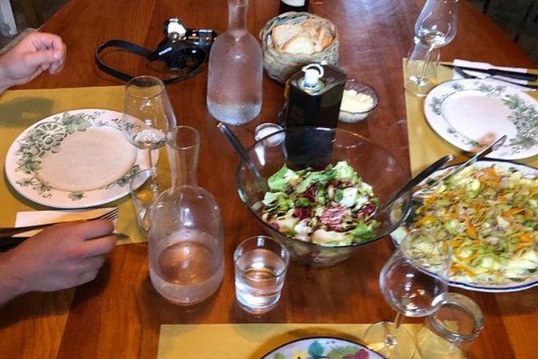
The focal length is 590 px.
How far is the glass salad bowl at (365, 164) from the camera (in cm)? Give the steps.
Edges: (235, 178), (408, 178)
True size ≈ 30.5 cm
Apparent size = 408 − 235 = 173 px
Depth = focal length × true size / apparent size = 590 × 30.5 / 173 = 104.0 cm
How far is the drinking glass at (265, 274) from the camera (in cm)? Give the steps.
Edges: (261, 235), (261, 314)
True size ≈ 12.0 cm
Apparent size = 314 − 235 = 79 px
Depth = focal length × true size / apparent size = 590 × 12.0 / 79 = 89.6 cm
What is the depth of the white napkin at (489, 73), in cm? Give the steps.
Edges: (452, 62), (537, 82)
True size ≈ 20.4 cm
Apparent size = √((537 − 452)² + (82 − 62)²) = 87 px
Depth = focal length × true size / apparent size = 590 × 20.4 / 87 = 138.3 cm
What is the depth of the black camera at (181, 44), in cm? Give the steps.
Edges: (164, 22), (214, 41)
True size ≈ 12.2 cm
Apparent size = √((214 − 164)² + (41 − 22)²) = 53 px
Depth = focal length × true size / apparent size = 590 × 12.2 / 53 = 135.8 cm
